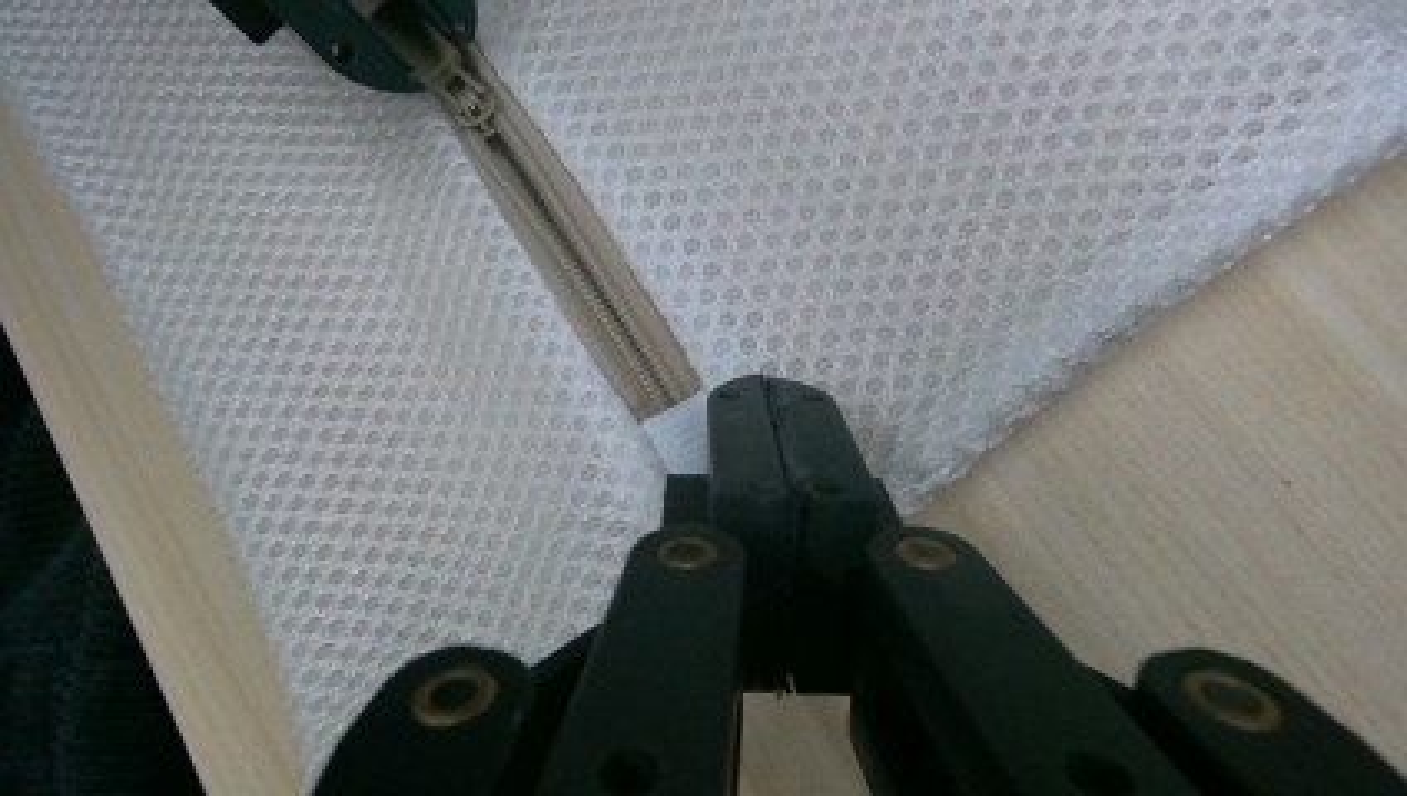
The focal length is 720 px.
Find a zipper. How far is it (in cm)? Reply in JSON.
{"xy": [572, 253], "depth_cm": 12.3}
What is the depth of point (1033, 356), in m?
0.107
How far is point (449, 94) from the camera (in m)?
0.130
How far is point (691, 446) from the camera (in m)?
0.106
